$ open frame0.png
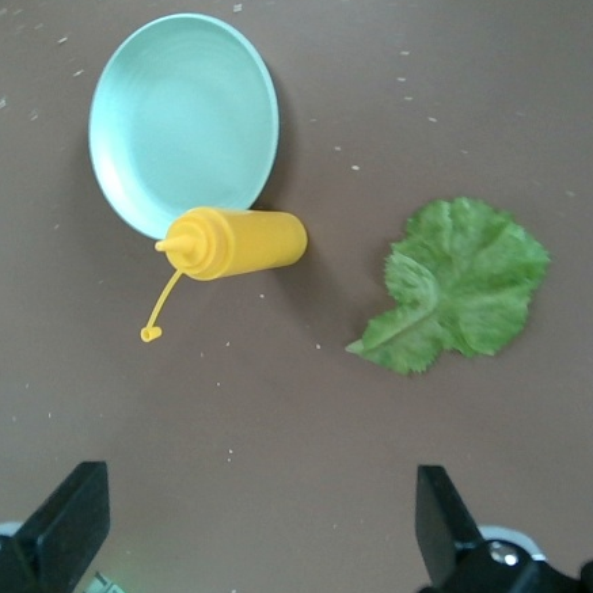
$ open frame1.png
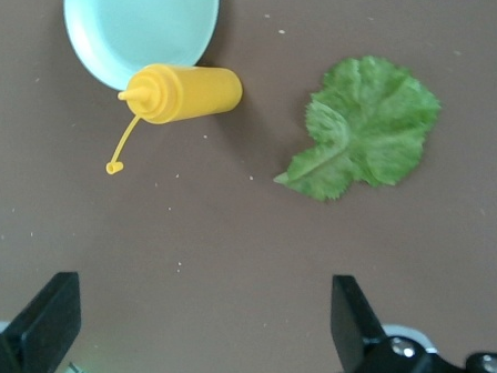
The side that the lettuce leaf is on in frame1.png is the right.
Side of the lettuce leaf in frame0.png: right.
